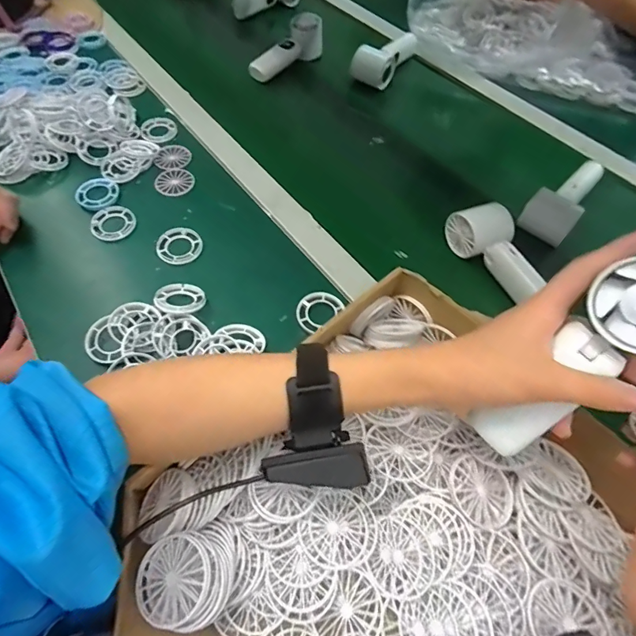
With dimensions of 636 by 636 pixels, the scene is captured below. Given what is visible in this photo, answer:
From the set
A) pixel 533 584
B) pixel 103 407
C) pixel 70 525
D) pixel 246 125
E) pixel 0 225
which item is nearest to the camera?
pixel 70 525

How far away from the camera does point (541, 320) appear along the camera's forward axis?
0.283 m

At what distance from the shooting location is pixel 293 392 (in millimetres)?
286

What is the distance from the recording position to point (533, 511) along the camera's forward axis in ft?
1.149

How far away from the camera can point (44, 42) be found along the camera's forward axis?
2.272 ft

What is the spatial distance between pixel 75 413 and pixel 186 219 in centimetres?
32.7

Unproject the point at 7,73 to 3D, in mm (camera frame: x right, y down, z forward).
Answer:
(-495, -390, 631)

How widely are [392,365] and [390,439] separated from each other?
0.326ft

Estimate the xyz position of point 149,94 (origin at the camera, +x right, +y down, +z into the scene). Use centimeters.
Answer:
(-28.1, -37.1, 67.5)

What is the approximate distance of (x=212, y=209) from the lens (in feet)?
1.742

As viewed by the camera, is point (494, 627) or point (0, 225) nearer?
point (494, 627)

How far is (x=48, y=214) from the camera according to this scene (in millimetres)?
531

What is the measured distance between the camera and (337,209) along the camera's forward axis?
0.901 m

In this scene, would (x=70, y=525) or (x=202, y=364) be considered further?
(x=202, y=364)

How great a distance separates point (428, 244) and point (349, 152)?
0.272 metres

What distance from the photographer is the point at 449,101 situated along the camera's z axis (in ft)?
3.082

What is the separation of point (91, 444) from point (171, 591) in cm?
12.7

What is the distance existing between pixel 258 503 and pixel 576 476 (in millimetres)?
248

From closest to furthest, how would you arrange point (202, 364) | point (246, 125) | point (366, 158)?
point (202, 364)
point (246, 125)
point (366, 158)

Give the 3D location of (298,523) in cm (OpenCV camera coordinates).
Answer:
(-1.5, 14.9, 33.3)

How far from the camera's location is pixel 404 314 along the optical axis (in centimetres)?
43.5

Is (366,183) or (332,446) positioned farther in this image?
(366,183)

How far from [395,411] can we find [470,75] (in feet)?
2.203
